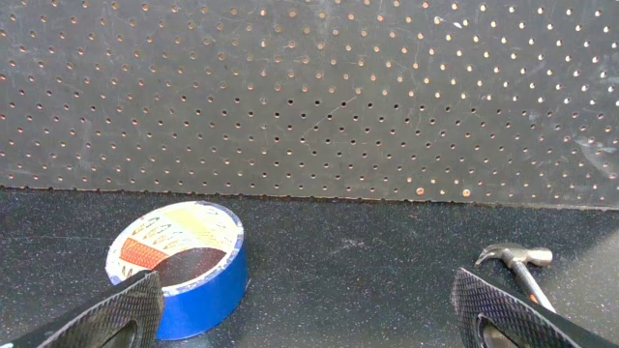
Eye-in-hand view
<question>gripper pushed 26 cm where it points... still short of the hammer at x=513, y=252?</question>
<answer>No</answer>
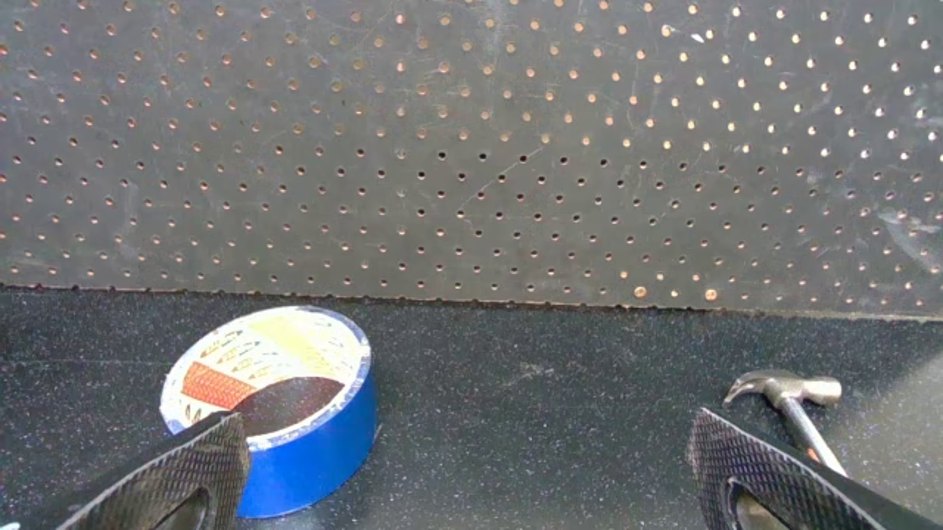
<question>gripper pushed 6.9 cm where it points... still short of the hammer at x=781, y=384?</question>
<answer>Yes</answer>
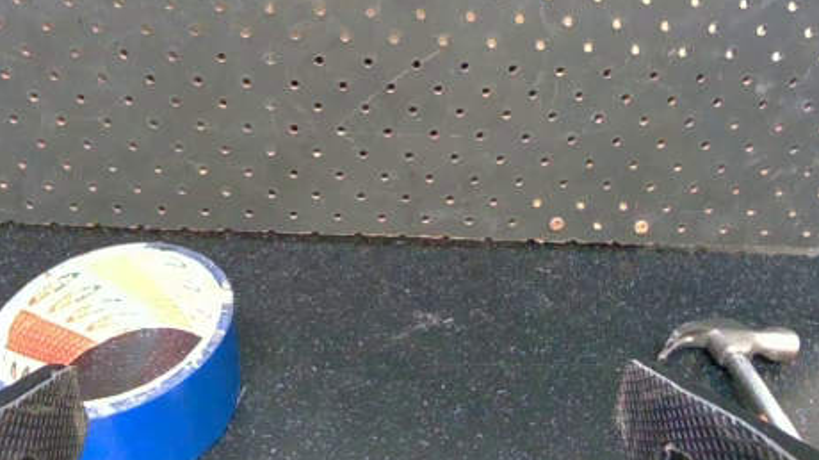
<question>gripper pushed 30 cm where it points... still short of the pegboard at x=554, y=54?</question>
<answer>No</answer>
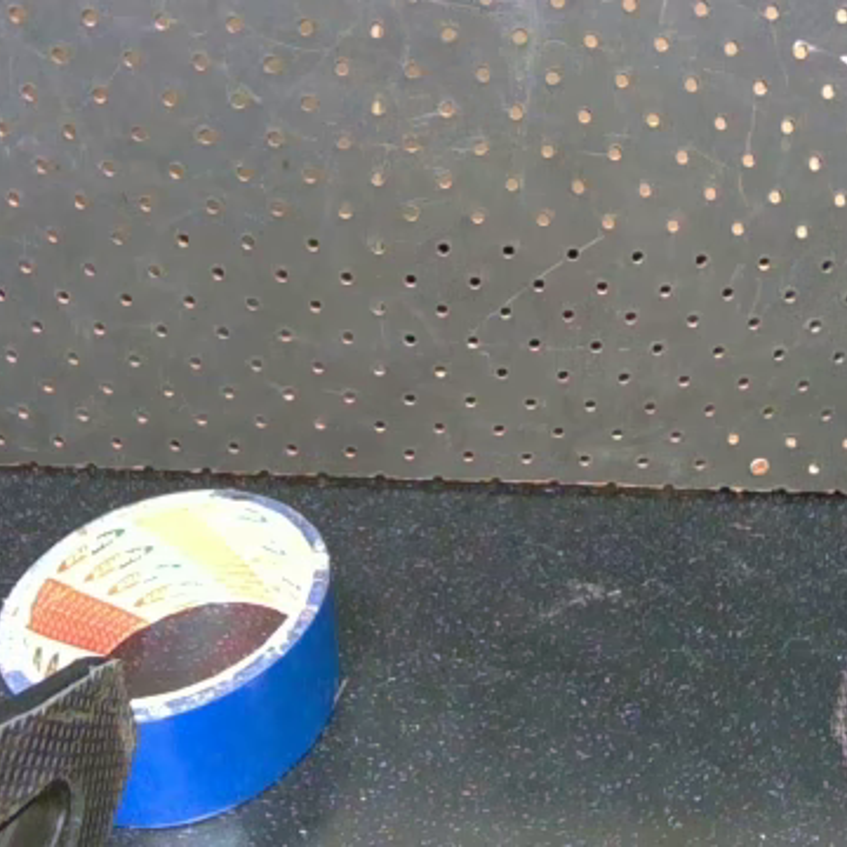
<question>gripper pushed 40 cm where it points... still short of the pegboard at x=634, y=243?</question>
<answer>No</answer>
